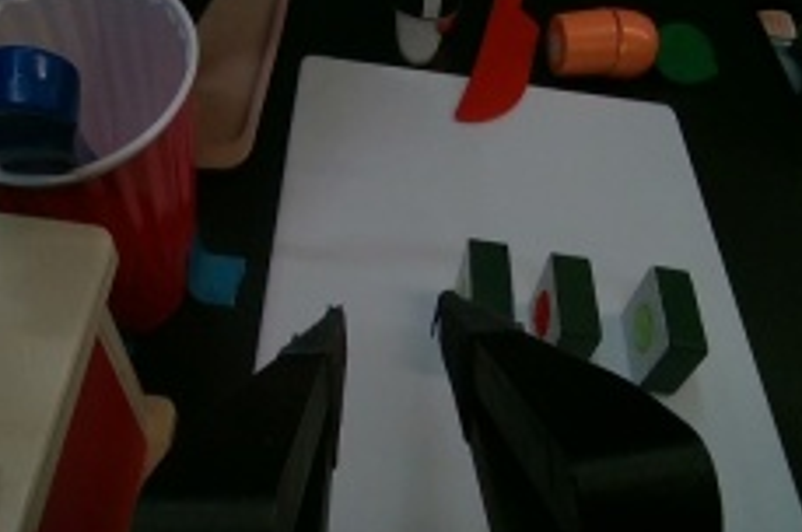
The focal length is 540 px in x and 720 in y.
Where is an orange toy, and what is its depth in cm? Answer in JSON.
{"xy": [600, 36], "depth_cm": 37.2}
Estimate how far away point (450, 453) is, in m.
0.25
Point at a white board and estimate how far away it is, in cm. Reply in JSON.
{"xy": [460, 173], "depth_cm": 33.8}
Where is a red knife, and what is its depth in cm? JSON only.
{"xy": [495, 33], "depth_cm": 40.5}
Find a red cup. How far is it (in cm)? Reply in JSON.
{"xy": [138, 222], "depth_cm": 21.2}
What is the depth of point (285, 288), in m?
0.29
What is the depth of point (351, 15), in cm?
40.8
